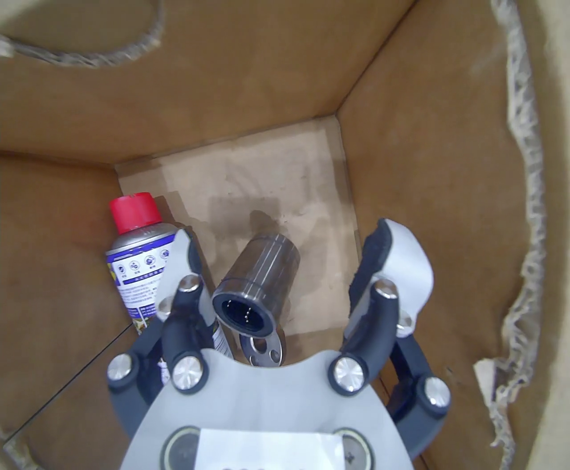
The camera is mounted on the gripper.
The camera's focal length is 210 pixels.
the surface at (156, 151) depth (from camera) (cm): 18.1
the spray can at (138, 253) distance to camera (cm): 14.9
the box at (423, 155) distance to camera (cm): 9.4
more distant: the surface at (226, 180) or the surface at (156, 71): surface at (226, 180)
